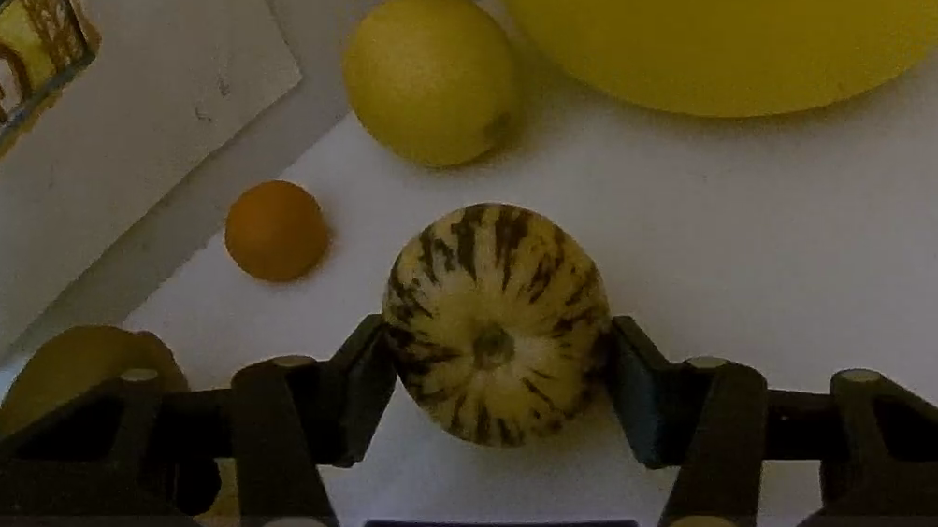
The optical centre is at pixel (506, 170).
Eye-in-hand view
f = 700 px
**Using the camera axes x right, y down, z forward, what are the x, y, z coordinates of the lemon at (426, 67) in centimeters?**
-2.3, -3.0, 21.3

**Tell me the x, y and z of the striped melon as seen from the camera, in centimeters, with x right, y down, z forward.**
-0.2, 2.4, 12.0

